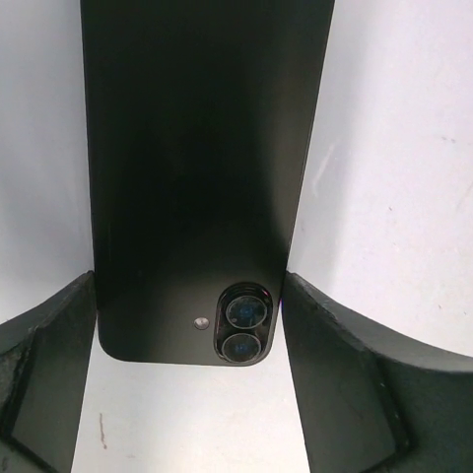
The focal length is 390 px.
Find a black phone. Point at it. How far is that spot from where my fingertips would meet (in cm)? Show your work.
Where the fingertips would meet: pixel (191, 285), depth ≈ 14.9 cm
Black phone: pixel (203, 86), depth ≈ 11.1 cm
Ahead = object depth − fingertip depth = 11.1 − 14.9 = -3.8 cm
Right of the fingertips ≈ 0.4 cm
Down from the fingertips ≈ -6.2 cm
Straight-line distance = √(ahead² + right² + down²) = √((-3.8)² + 0.4² + (-6.2)²) = 7.3 cm
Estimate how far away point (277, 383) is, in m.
0.171
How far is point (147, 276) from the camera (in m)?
0.139
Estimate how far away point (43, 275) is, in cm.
14.8
